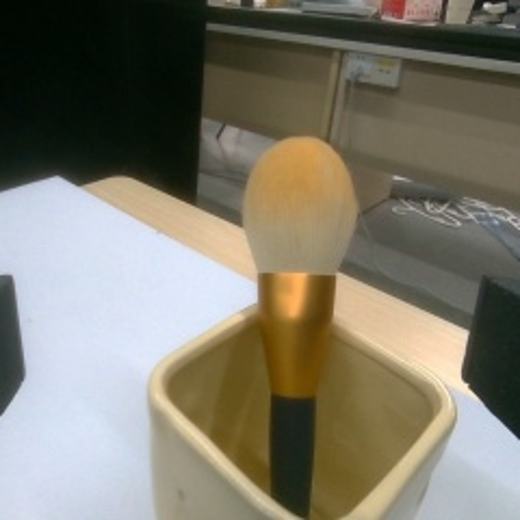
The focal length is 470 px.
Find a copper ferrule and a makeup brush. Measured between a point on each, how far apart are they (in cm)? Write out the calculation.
Copper ferrule: pixel (293, 293), depth ≈ 17.0 cm
Makeup brush: pixel (300, 206), depth ≈ 16.6 cm
Difference in the image plane ≈ 3.1 cm
Depth difference = 17.0 - 16.6 = 0.4 cm
Total distance = √(difference in the image plane² + depth difference²) = √(3.1² + 0.4²) = 3.1 cm
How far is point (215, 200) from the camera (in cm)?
226.6
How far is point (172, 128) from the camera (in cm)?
130.3
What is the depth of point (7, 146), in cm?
106.6
